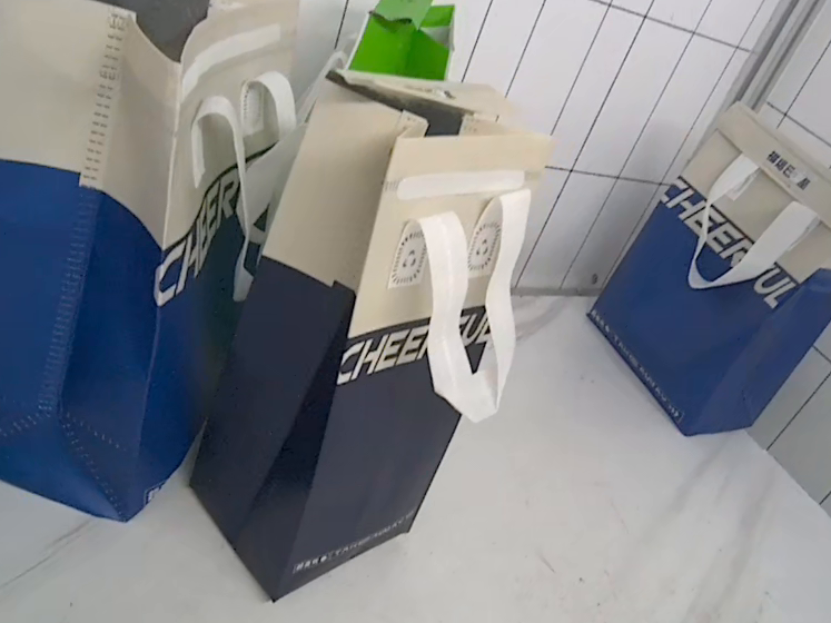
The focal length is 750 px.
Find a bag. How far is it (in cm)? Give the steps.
Location: (714, 323)
Endpoints: (649, 219), (812, 343)
Span in pixels = √((812 − 649)² + (343 − 219)²) = 205 px
Actual span ≈ 19.8 cm
Depth = focal length × actual span ÷ span in pixels = 750 × 19.8 ÷ 205 = 72.4 cm
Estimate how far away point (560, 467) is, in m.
0.665
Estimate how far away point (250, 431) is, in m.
0.428
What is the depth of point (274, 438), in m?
0.414
